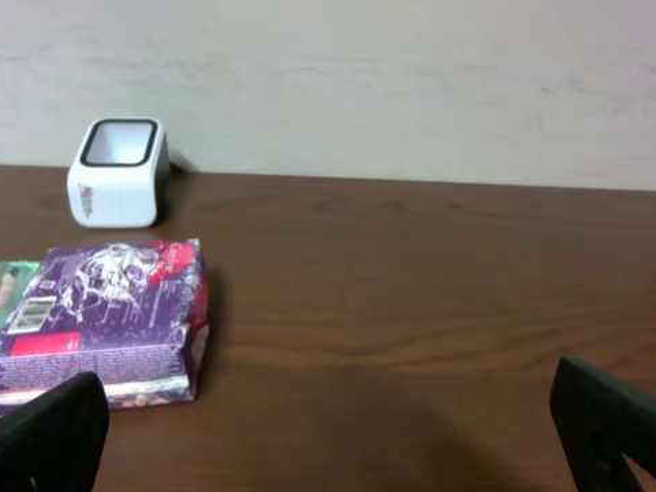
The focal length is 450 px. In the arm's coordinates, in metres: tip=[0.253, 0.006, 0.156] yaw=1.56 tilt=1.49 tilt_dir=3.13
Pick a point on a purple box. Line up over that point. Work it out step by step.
Purple box: pixel (108, 319)
Where the gripper would land: below the picture
Offset right in the picture ≈ -0.127 m
Offset up in the picture ≈ 0.146 m
Picture right, in the arm's axes = (cos(yaw), sin(yaw)) = (cos(1.56), sin(1.56)) = (0.011, 1.000)
Picture up, in the arm's axes = (-sin(yaw), cos(yaw)) = (-1.000, 0.011)
Move = offset right × picture right + offset up × picture up = -0.127 × (0.011, 1.000) + 0.146 × (-1.000, 0.011) = (-0.147, -0.125) m
Goal = tip + move = (0.253, 0.006) + (-0.147, -0.125) = (0.106, -0.119) m
Length of the move = √((-0.147)² + (-0.125)²) = 0.193 m
Lined up before moving (within 0.02 m)? 0.193 ≥ 0.02, so no
